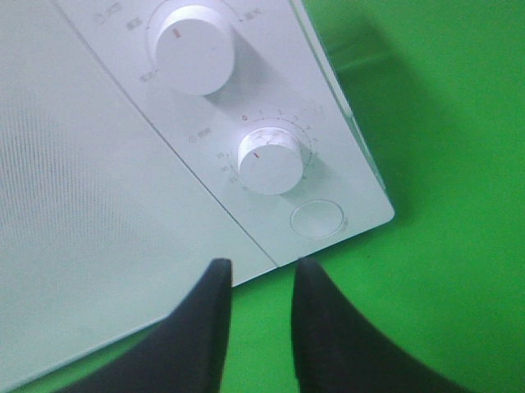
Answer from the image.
Estimate how far from the lens the round button at (317, 219) is.
A. 10.3 in
B. 17.0 in
A. 10.3 in
width check, the round button at (317, 219) vs 0.53 in: is it wider
A. No
B. Yes
B. Yes
